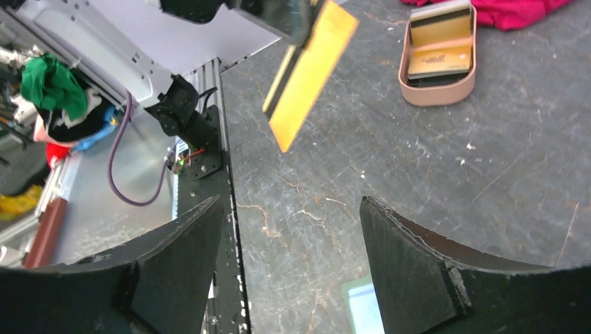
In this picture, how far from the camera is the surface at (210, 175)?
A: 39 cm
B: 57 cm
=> B
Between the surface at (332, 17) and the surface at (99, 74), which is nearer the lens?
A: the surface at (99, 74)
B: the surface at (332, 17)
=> B
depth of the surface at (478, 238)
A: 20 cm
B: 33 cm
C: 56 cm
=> B
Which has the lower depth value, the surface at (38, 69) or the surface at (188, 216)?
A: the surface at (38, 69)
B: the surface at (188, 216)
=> B
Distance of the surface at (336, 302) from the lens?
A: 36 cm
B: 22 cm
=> A
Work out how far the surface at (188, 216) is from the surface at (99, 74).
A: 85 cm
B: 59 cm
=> A
